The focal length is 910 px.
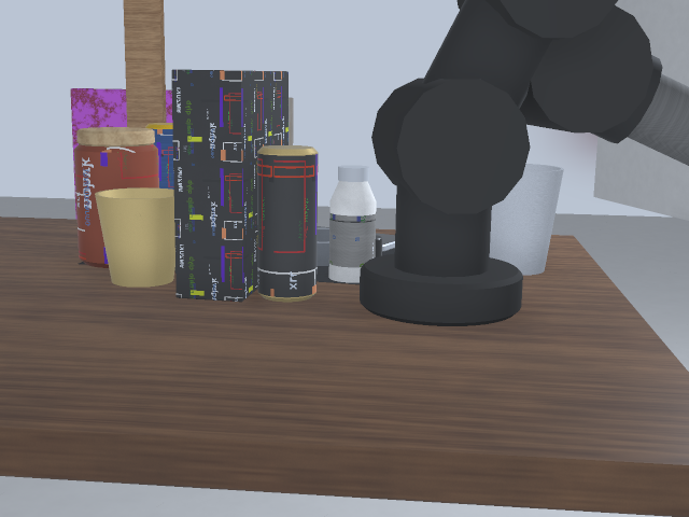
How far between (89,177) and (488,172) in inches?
16.16

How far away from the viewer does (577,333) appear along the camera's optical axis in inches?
28.38

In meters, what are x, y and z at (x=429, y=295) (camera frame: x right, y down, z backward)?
(0.067, 0.030, -0.726)

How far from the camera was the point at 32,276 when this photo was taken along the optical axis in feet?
2.907

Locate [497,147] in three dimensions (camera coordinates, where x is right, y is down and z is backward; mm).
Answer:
(121, -88, -717)

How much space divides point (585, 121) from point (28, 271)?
0.549m

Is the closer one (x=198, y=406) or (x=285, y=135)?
(x=198, y=406)

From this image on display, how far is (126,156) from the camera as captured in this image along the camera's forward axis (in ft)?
2.957

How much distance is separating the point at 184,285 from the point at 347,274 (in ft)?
0.530

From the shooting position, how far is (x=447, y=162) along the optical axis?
0.713 meters

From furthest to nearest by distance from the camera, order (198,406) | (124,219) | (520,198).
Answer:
(520,198) → (124,219) → (198,406)

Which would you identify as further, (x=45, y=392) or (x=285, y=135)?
(x=285, y=135)

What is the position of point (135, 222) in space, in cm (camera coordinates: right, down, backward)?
(-19.0, -3.3, -82.7)

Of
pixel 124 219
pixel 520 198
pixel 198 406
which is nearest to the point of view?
pixel 198 406

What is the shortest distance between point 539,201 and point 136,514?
1.097 meters

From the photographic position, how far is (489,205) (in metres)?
0.725

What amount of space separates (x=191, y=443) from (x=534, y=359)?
0.883 ft

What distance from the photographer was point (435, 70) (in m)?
0.744

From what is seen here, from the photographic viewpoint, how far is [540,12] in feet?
2.297

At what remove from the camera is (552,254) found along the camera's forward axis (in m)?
1.036

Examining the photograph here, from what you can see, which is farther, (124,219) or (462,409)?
(124,219)

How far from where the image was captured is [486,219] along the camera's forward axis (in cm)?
75.9

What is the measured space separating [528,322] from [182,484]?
1.147ft
